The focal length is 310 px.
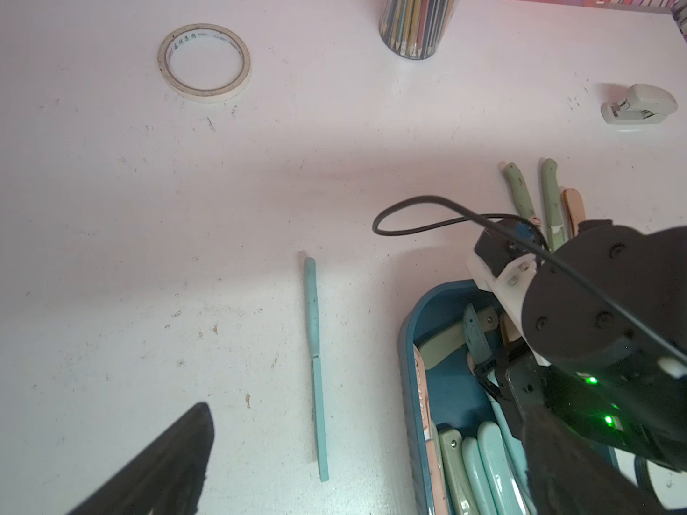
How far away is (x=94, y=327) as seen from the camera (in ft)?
0.889

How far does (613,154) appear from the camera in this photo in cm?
40.6

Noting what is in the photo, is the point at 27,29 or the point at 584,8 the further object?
the point at 584,8

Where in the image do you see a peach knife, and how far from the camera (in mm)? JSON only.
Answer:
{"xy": [574, 207], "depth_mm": 363}

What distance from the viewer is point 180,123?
1.063 ft

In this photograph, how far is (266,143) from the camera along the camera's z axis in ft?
1.094

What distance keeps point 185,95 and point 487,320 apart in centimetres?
37.6

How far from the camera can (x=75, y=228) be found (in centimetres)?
28.7

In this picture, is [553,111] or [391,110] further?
[553,111]

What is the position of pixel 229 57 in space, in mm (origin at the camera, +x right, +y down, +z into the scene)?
(-125, -209, 349)

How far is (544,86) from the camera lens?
420 millimetres

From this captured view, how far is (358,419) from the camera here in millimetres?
281

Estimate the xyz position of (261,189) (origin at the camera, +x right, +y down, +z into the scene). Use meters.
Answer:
(-0.082, -0.065, 0.320)

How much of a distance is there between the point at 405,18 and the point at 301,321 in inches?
13.38

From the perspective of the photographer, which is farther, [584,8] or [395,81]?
[584,8]

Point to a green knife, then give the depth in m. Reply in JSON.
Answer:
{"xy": [517, 190], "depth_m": 0.357}

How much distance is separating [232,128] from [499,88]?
1.145ft

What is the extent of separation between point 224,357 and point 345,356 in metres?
0.105

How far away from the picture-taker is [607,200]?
38.3 centimetres
